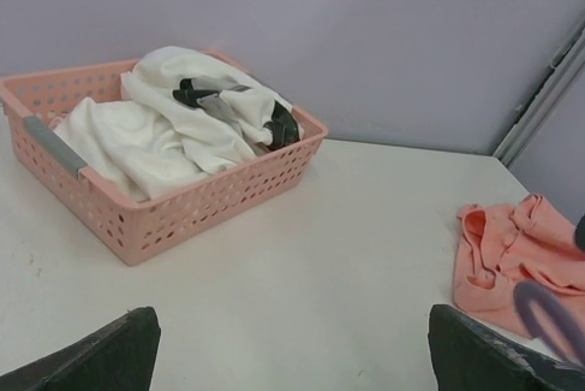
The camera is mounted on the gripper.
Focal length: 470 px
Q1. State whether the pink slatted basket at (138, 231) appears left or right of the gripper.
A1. Left.

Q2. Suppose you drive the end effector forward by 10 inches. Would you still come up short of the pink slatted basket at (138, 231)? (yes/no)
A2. No.

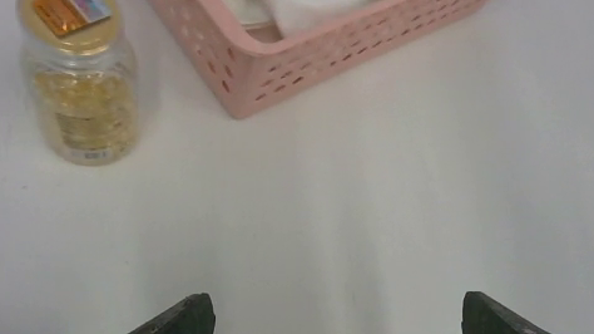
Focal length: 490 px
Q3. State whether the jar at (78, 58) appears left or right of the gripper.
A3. Left.

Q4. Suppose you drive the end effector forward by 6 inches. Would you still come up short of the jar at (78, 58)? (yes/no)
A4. No.

